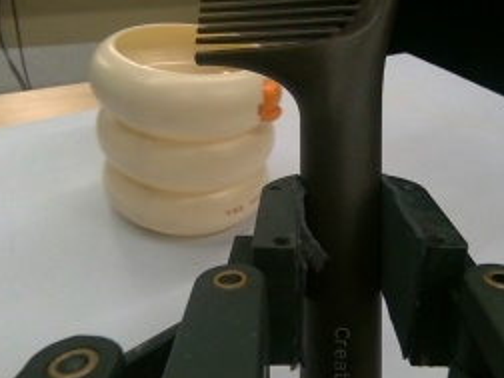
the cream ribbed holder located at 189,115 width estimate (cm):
9.5
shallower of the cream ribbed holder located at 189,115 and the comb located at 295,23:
comb
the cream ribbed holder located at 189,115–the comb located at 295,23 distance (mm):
130
